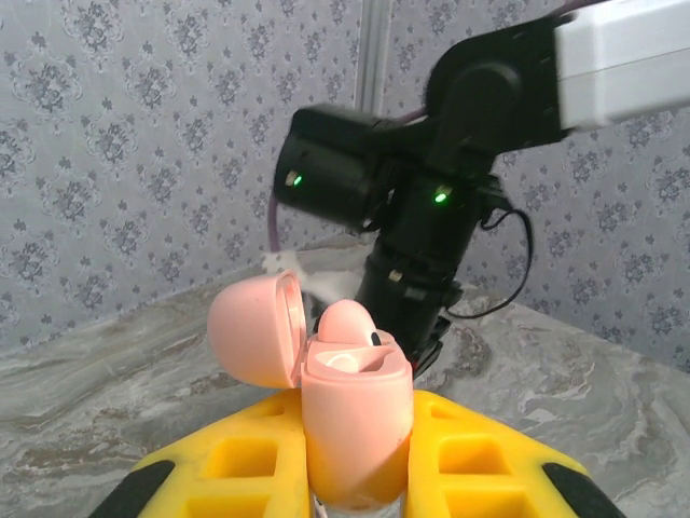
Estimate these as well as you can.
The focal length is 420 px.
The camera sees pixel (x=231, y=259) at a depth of 29.5 inches.
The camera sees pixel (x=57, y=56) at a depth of 18.2 inches.
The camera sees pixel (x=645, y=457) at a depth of 17.4 inches.
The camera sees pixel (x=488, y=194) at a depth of 9.0 inches.
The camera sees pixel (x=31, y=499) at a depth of 13.7 inches.
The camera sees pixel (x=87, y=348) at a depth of 20.5 inches.
